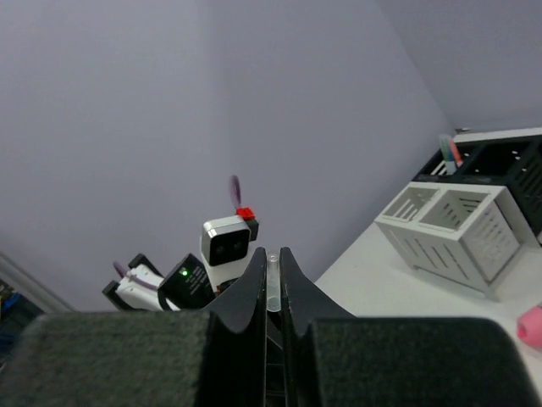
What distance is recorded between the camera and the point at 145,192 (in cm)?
73.8

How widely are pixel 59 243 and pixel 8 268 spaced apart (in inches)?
3.91

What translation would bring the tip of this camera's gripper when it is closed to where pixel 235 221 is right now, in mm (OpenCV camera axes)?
(-39, -5, 173)

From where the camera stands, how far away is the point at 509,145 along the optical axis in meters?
0.51

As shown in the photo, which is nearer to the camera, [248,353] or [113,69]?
[248,353]

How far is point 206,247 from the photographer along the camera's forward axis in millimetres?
312

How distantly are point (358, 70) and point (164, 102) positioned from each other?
0.49 m

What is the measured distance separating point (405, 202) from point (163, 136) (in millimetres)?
523

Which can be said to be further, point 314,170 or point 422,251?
point 314,170

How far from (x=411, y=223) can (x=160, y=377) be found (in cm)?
54.1

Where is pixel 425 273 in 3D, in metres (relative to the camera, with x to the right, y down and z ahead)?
(0.270, 0.118, 0.606)

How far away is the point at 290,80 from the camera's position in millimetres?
802

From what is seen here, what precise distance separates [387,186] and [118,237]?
2.278ft

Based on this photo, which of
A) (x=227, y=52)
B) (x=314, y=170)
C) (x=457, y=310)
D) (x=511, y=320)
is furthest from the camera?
(x=314, y=170)

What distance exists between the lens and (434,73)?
0.86 m

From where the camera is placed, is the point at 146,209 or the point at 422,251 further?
the point at 146,209

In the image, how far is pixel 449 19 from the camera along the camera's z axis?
720 millimetres

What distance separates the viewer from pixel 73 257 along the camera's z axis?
71.2 cm

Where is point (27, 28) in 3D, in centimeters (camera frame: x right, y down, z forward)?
(-48.3, -34.8, 63.6)

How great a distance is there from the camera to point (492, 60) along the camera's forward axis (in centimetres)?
71.7

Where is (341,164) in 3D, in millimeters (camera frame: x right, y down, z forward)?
(167, -114, 872)

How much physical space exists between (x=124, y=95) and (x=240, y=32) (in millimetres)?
293

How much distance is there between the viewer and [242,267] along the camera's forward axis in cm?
33.6

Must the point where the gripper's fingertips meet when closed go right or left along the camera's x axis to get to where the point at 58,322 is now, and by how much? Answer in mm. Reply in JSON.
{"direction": "left", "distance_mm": 21}

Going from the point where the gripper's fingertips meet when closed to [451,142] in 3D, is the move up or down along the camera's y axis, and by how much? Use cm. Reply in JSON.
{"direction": "up", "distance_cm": 13.9}

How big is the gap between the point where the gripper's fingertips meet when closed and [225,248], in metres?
0.17

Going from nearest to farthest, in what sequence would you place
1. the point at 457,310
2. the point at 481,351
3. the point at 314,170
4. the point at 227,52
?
the point at 481,351, the point at 457,310, the point at 227,52, the point at 314,170
